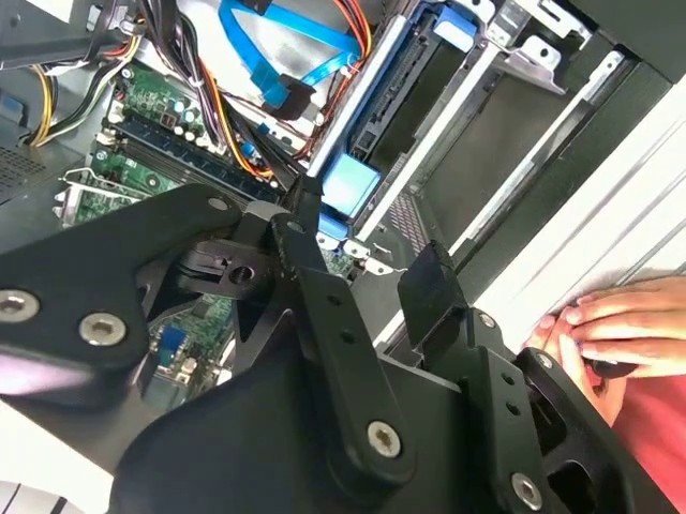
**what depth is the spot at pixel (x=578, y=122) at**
The camera is 17.7 centimeters from the spot at pixel (x=578, y=122).

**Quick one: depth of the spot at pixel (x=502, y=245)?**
About 20.1 centimeters from the camera.

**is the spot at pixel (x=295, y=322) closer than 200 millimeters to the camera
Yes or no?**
yes

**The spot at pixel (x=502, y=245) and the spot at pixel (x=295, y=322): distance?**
roughly 14.5 centimeters

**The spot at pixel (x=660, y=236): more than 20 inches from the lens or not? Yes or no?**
no

